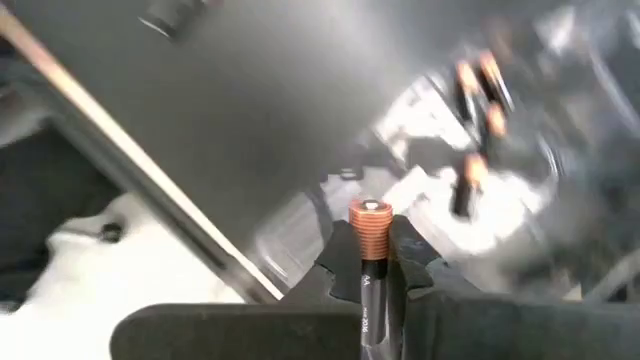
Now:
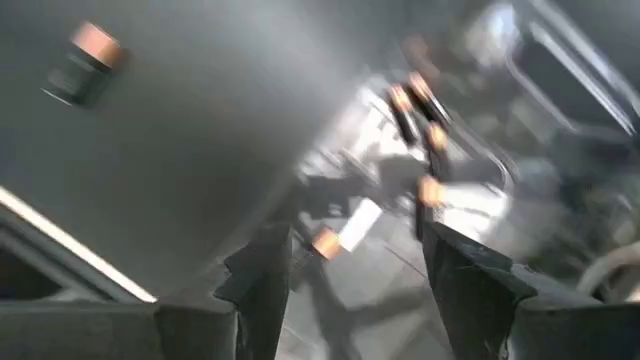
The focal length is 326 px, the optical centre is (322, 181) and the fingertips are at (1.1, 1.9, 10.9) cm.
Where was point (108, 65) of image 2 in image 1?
[205, 3]
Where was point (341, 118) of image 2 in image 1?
[403, 90]
